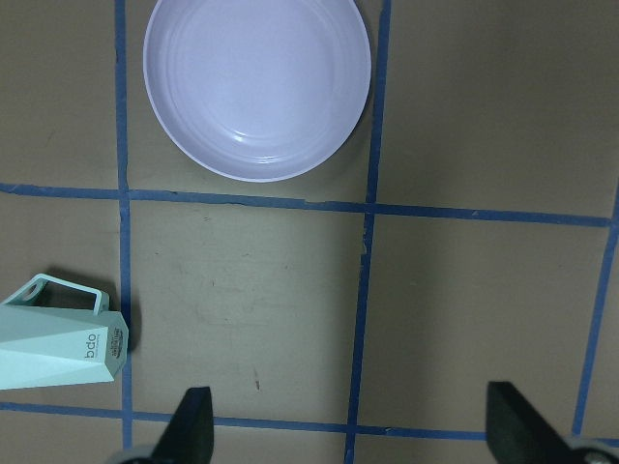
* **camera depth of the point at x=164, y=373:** 18.7 inches
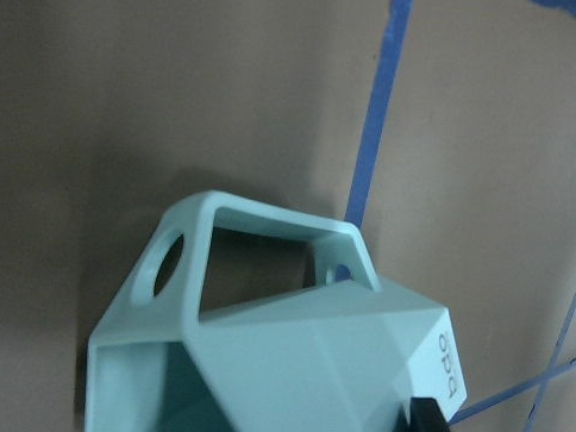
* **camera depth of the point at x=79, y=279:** 6.2 inches
